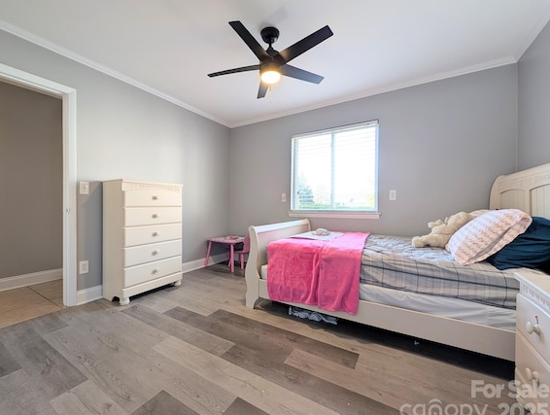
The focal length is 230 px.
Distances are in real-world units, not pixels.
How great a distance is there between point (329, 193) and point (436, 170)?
1.20m

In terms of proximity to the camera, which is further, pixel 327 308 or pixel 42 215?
pixel 42 215

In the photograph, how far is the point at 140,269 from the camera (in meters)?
2.25

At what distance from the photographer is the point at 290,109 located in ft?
11.3

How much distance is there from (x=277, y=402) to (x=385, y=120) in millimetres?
2977

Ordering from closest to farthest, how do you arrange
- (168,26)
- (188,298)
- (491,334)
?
(491,334), (168,26), (188,298)

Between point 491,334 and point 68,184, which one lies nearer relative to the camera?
point 491,334

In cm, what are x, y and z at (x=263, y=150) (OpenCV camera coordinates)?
(-20, -94, 372)

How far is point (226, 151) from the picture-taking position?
13.2ft

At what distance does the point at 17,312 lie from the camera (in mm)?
1907

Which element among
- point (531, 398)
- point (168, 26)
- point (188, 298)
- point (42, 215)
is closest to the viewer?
point (531, 398)

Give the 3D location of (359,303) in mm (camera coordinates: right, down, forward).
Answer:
(606, 699, 1746)

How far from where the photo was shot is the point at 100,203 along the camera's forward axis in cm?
231

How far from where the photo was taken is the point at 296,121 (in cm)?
347

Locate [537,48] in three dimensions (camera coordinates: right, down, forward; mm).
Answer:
(2122, -1298, 1993)

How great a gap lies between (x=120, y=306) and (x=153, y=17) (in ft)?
8.12

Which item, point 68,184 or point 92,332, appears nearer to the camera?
point 92,332

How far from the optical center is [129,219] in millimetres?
2153

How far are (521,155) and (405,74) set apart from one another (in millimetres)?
1320

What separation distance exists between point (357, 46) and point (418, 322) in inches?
88.6

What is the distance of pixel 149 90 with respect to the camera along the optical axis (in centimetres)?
271

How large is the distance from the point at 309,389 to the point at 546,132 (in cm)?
253

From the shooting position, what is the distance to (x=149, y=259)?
2.34m
